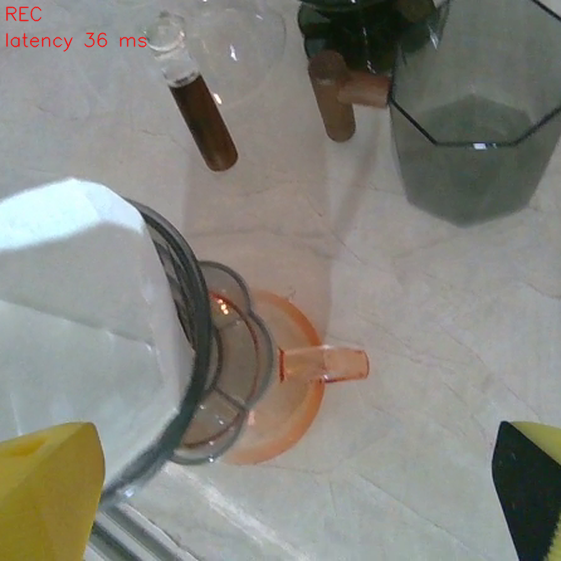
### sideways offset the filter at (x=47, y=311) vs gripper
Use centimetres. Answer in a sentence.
The side offset from the fingertips to the filter at (x=47, y=311) works out to 8.2 cm left.

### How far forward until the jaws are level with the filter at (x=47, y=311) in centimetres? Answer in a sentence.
Counting only the direction the gripper points, the filter at (x=47, y=311) is ahead of the jaw tips by 7.0 cm.

